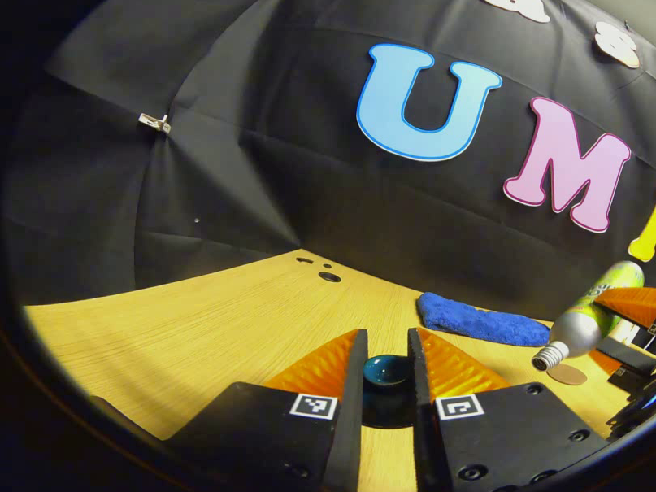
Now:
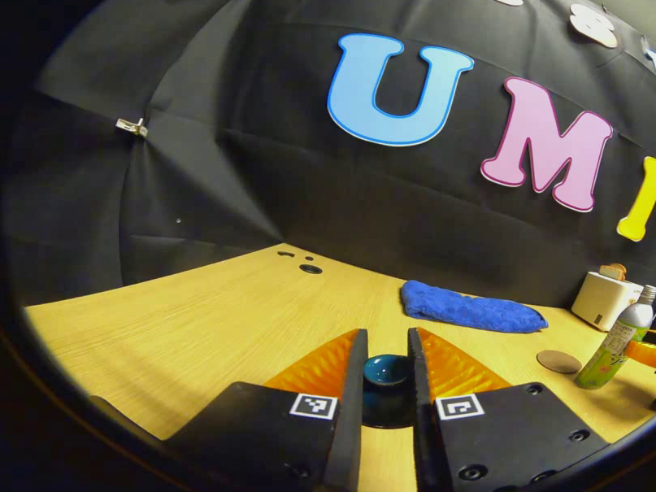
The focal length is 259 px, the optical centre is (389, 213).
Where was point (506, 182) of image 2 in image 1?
[526, 201]
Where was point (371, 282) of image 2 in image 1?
[389, 292]
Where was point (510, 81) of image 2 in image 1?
[536, 101]
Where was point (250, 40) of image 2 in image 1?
[279, 42]
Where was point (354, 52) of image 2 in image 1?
[384, 63]
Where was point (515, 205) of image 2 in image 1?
[534, 224]
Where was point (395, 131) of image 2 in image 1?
[422, 145]
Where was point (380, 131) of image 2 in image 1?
[408, 144]
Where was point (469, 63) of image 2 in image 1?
[497, 81]
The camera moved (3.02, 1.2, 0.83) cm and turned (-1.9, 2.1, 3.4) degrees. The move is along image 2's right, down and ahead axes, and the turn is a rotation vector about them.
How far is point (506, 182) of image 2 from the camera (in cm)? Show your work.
In image 1: (526, 201)
Lens distortion: too large to triangulate
Depth ≈ 56.0 cm
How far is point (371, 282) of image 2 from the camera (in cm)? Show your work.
In image 1: (389, 292)
Lens distortion: too large to triangulate
Depth ≈ 59.4 cm
